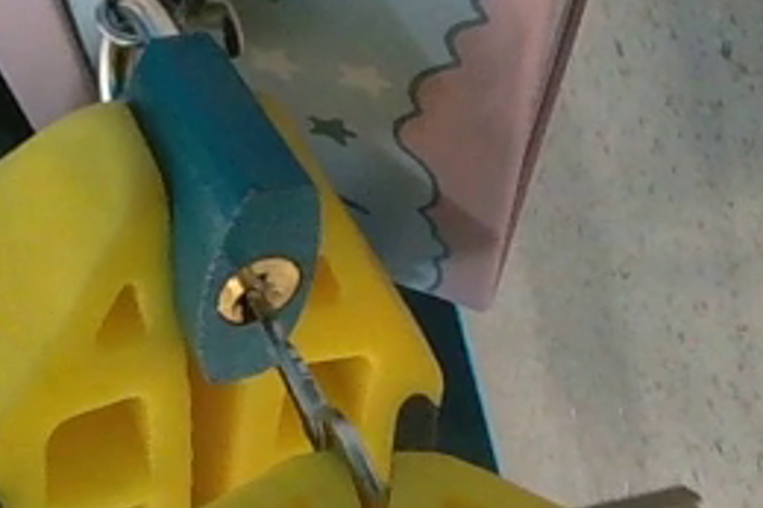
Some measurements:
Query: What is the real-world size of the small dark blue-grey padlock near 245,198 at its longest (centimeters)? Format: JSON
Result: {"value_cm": 3}
